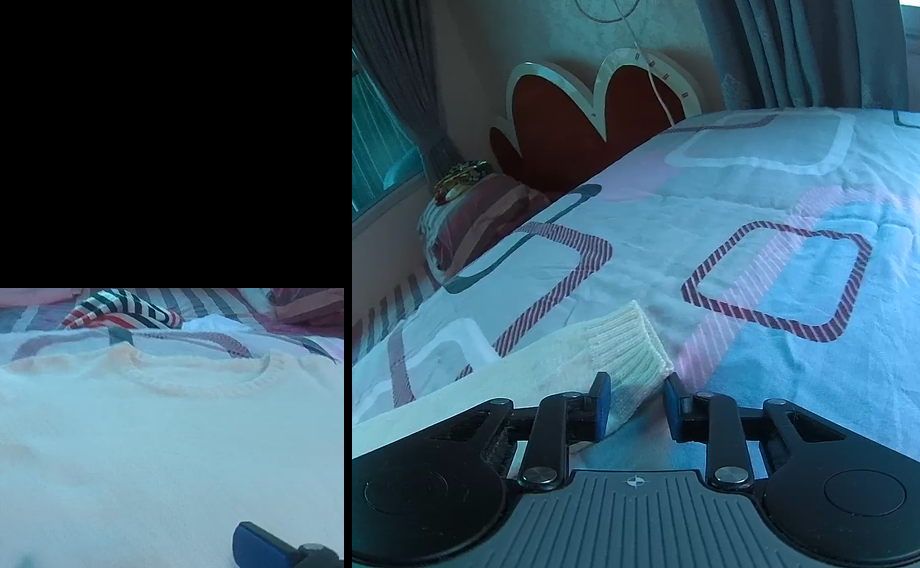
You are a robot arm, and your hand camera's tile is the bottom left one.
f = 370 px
The pink cloth located at [19, 294] or the cream knit sweater located at [150, 446]: which one is farther away from the camera? Reply in plain English.
Answer:
Of the pink cloth located at [19, 294] and the cream knit sweater located at [150, 446], the more distant from the viewpoint is the pink cloth.
Find the depth of the striped garment located at [124, 315]. Reply in plain English.
Answer:
The estimated depth of the striped garment located at [124, 315] from the camera is 838 mm.
So how far away from us is the spot at pixel [55, 514] in this picture? Reply in plain English.
Answer:
In this image, the depth of the spot at pixel [55, 514] is roughly 191 mm.
Range to the spot at pixel [167, 465]? Reply in plain English.
Answer:
The spot at pixel [167, 465] appears at a camera distance of 233 mm.
Please report the distance between the lens and the spot at pixel [191, 344]. Reply in plain English.
Answer:
Seen from the camera, the spot at pixel [191, 344] lies at a depth of 401 mm.
Is it more than 700 mm from the camera to the spot at pixel [284, 382]? Return a boolean.
Answer:
False
Which is closer to the camera if you compare the spot at pixel [232, 295] and the spot at pixel [106, 469]? Reply in plain English.
Answer:
Checking the spot at pixel [232, 295] against the spot at pixel [106, 469], the one with less depth is the spot at pixel [106, 469].
What is the direct line distance between the cream knit sweater located at [150, 446] and the spot at pixel [167, 465]? Reply in plain English.
Answer:
The Euclidean distance from the cream knit sweater located at [150, 446] to the spot at pixel [167, 465] measures 23 mm.
